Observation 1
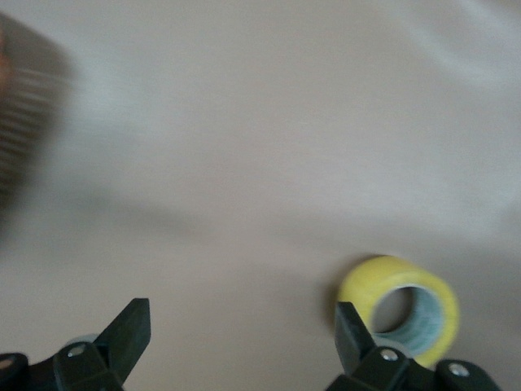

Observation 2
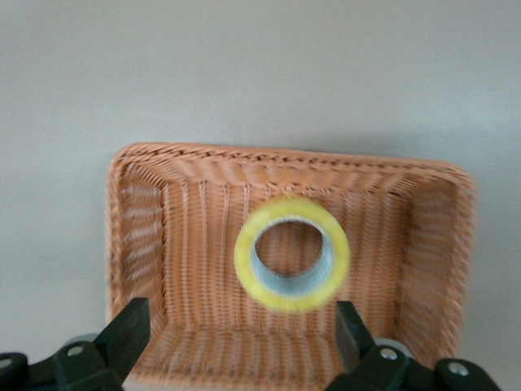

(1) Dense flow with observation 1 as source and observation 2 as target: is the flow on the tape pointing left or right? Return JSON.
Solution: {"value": "left"}
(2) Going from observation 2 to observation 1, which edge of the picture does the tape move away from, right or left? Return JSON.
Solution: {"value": "left"}
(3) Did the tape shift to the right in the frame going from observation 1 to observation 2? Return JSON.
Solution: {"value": "no"}
